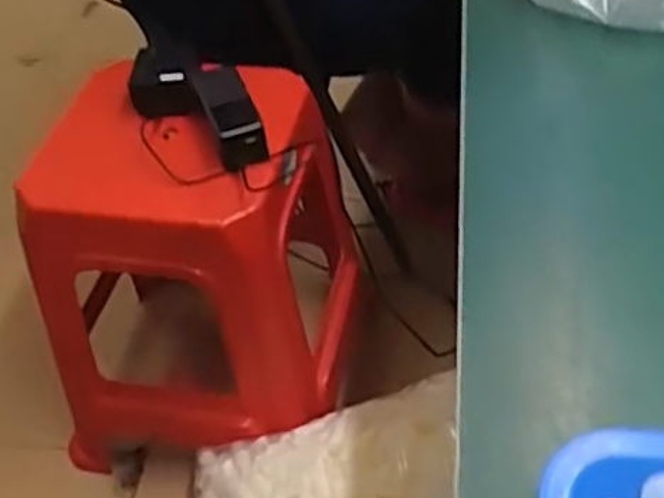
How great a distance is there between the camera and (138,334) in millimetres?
1575

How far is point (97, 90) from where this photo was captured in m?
1.116

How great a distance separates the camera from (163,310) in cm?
153.0

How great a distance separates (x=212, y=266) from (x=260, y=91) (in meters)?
0.261

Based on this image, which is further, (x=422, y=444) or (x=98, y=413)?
(x=98, y=413)

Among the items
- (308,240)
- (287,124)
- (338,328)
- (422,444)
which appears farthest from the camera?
(308,240)

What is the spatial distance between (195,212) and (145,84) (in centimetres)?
21.9

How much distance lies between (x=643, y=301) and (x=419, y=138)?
2.819 ft

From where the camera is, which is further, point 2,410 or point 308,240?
point 2,410

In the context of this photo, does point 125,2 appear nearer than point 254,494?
No

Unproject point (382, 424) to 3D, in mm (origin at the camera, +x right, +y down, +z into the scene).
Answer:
(57, 200, 995)

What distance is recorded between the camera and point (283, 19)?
131.4cm

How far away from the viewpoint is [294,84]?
110.2cm

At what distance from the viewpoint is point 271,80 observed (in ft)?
3.638

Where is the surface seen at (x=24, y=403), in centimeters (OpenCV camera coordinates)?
(-68.7, 34.6, 195.7)

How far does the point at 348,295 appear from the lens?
1.309 m

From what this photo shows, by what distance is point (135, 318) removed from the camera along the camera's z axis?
1560 mm

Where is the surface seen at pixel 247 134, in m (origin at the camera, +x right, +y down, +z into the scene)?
(-0.093, -0.126, 0.965)

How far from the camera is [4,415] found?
77.43 inches

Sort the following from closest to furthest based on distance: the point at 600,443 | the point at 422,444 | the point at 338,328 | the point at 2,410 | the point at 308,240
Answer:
the point at 600,443
the point at 422,444
the point at 338,328
the point at 308,240
the point at 2,410

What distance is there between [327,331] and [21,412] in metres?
0.985

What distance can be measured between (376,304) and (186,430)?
0.346 m

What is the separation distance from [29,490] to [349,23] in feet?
2.794
